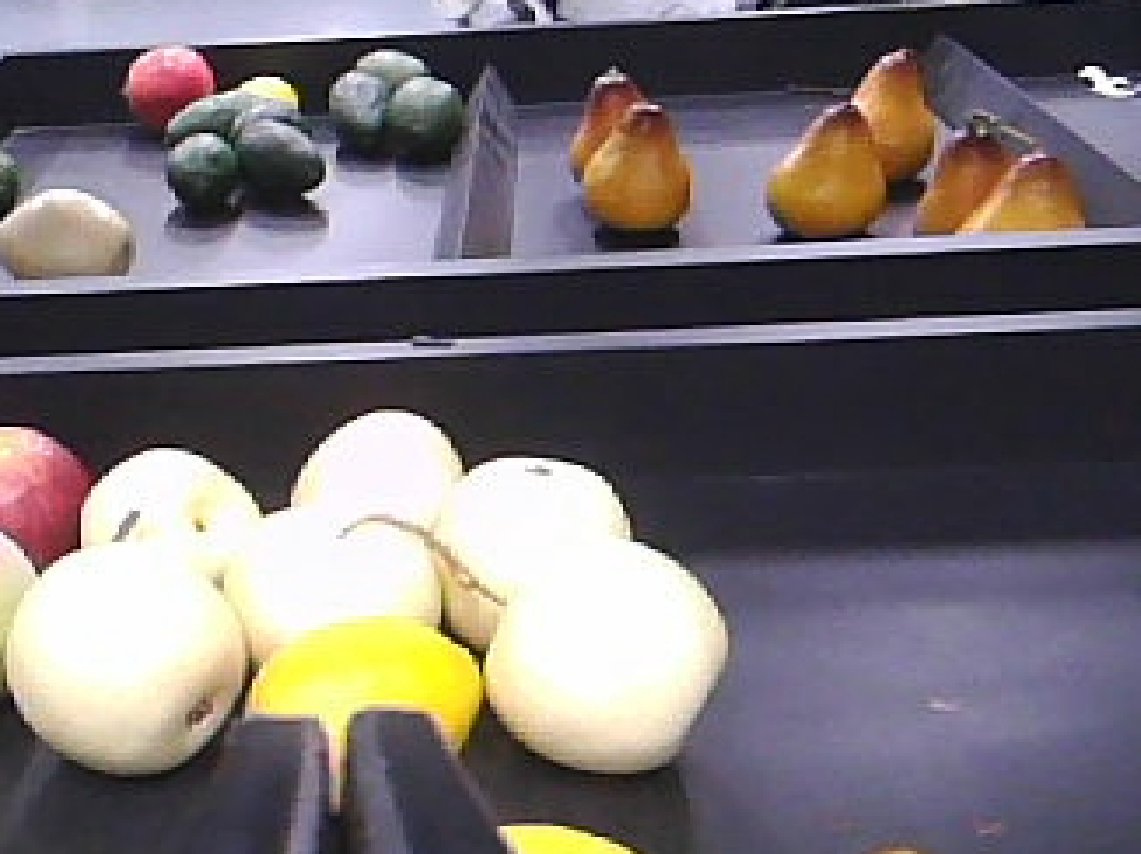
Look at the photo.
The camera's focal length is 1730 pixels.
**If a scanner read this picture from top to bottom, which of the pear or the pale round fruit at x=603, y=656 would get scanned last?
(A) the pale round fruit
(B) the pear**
A

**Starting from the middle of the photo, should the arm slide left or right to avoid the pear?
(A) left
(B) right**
A

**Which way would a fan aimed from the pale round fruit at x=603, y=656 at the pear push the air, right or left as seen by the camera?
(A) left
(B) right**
B

